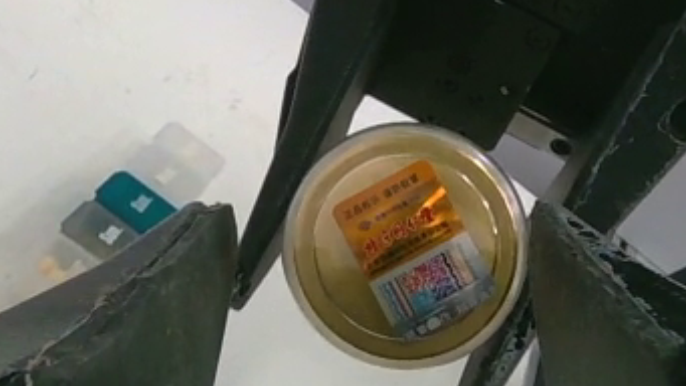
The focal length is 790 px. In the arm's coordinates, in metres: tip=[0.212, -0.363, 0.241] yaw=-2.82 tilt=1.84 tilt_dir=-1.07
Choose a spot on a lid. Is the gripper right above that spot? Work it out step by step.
Lid: pixel (405, 246)
Spot straight below the gripper: below the image
Error right in the image: about -0.002 m
Error up in the image: about -0.018 m (as if seen from straight overhead; perspective puts the point's pixel above the landing spot)
Image right, in the arm's axes = (cos(yaw), sin(yaw)) = (cos(-2.82), sin(-2.82)) = (-0.949, -0.316)
Image up, in the arm's axes = (-sin(yaw), cos(yaw)) = (0.316, -0.949)
Move = error right * image right + error up * image up = -0.002 * (-0.949, -0.316) + (-0.018) * (0.316, -0.949) = (-0.004, 0.018) m
Target = tip + move = (0.212, -0.363) + (-0.004, 0.018) = (0.208, -0.345) m
Distance to move = sqrt((-0.004)^2 + 0.018^2) = 0.018 m
Lined up (within 0.02 m)? 0.018 < 0.02, so yes
